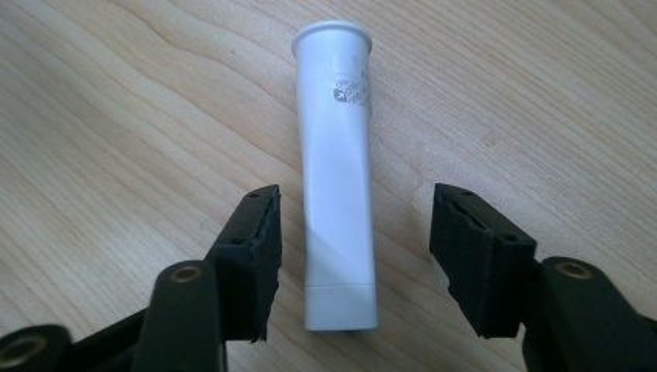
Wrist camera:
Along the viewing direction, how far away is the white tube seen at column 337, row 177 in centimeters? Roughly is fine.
10cm
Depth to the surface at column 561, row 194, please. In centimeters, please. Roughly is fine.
12cm
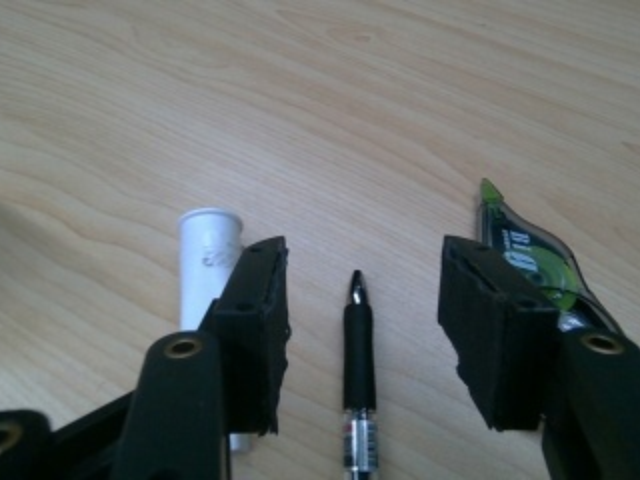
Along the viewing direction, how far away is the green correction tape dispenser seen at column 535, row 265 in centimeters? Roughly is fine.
17cm
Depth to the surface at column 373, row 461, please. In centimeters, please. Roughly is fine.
14cm
